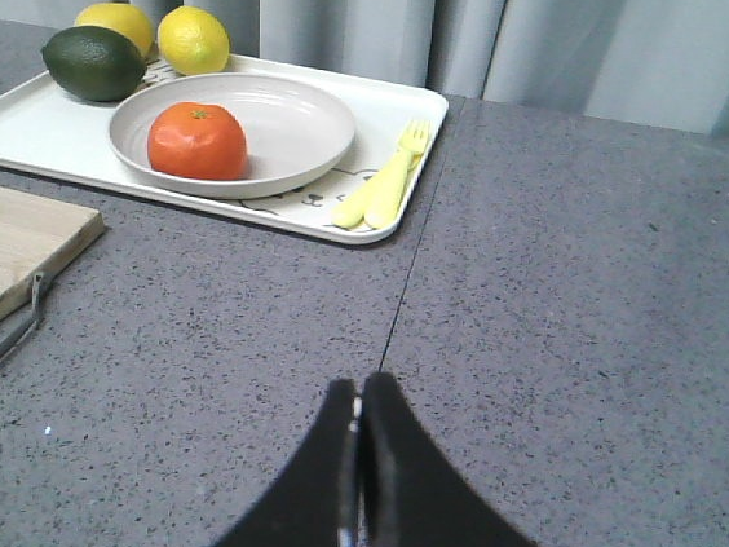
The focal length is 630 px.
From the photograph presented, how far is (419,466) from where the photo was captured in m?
0.08

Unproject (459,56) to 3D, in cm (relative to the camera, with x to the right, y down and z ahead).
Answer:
(9.6, -22.1, 64.2)

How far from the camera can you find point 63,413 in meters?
0.32

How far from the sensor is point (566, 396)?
35.2 centimetres

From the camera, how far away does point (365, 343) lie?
369 millimetres

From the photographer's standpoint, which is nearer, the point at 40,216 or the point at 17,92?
the point at 40,216

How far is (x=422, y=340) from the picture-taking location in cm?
37.5

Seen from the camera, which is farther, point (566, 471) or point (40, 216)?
point (40, 216)

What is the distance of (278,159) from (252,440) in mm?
272

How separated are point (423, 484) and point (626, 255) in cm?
42.2

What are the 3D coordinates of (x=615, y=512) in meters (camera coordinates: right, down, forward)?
(0.115, 0.109, 0.300)

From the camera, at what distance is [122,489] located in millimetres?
291

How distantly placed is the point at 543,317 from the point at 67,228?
309 millimetres

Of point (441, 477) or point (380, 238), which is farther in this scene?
point (380, 238)

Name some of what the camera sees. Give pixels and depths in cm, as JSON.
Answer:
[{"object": "yellow fork", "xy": [387, 180], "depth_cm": 49.2}]

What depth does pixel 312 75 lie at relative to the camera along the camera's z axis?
654mm

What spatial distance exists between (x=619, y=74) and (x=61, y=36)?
0.53 metres

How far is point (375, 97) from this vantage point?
2.086ft
